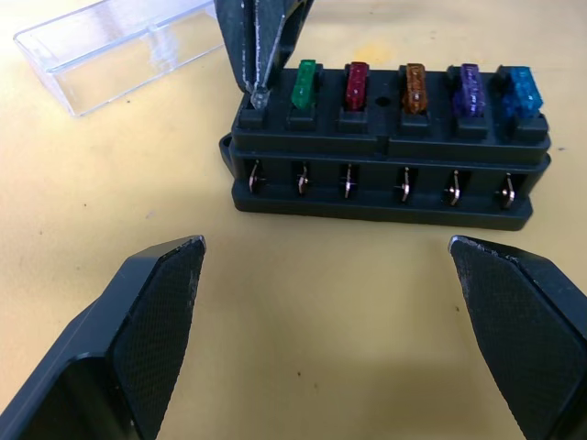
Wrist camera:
Question: Which way should the fuse box at x=385, y=155 slide to get farther from the centre of the photo, left or right?
Answer: right

Question: Mirror this picture across its vertical midline: is the fuse box at x=385, y=155 now left or right of centre?
Answer: left

